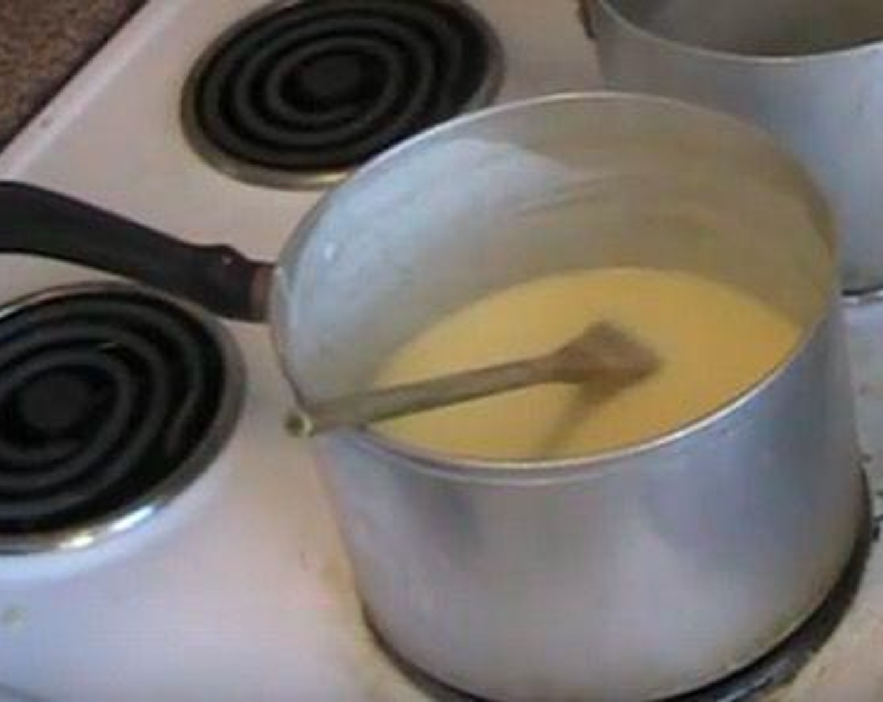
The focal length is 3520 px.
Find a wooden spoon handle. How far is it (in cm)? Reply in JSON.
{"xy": [420, 395], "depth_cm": 138.4}
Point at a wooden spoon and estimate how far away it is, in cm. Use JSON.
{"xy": [456, 388], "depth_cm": 139.3}
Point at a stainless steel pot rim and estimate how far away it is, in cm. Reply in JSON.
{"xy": [539, 466], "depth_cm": 129.5}
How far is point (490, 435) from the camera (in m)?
1.421
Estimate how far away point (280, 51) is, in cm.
175.8
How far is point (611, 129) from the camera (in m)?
1.468
